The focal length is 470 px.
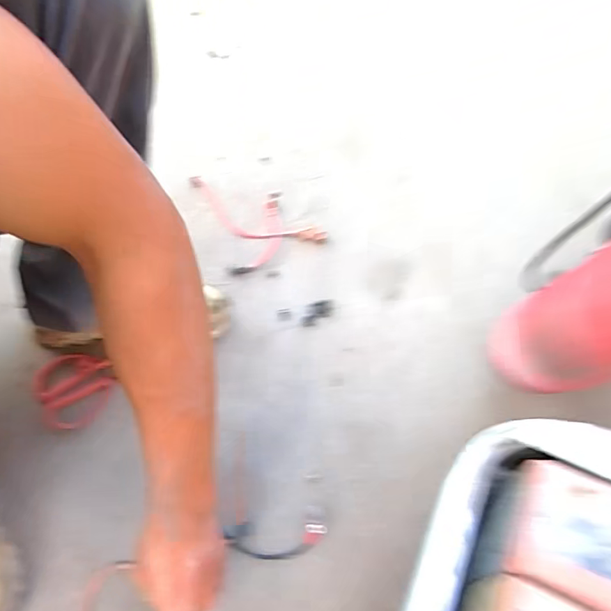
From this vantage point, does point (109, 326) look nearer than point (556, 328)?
Yes

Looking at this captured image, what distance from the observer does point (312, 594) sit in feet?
1.635

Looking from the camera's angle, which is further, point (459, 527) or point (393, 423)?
point (393, 423)

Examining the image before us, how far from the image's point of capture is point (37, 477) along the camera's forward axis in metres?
0.503

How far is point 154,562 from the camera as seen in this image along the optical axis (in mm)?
363

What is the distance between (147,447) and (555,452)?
277 mm

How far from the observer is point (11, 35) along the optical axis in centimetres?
19.8

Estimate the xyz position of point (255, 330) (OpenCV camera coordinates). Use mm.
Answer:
(-75, 37, 657)

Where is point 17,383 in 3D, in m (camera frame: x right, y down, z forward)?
(-0.388, 0.106, 0.563)

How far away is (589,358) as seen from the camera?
46.5 centimetres

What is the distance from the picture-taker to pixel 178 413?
0.319 metres

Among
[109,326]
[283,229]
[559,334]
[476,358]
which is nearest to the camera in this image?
[109,326]

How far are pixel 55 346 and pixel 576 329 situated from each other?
59.1 cm

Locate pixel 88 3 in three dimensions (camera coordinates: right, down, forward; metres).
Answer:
(-0.113, -0.156, 0.232)

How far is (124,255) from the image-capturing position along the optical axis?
0.865 feet

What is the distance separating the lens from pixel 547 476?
32.7 cm

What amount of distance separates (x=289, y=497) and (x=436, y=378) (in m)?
0.250

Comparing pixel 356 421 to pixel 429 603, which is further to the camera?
pixel 356 421

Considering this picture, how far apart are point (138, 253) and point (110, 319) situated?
2.04 inches

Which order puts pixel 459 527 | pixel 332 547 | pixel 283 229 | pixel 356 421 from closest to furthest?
1. pixel 459 527
2. pixel 332 547
3. pixel 356 421
4. pixel 283 229

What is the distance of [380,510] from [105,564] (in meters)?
0.316

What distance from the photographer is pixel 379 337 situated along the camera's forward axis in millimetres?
679

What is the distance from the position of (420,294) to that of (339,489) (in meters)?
0.310
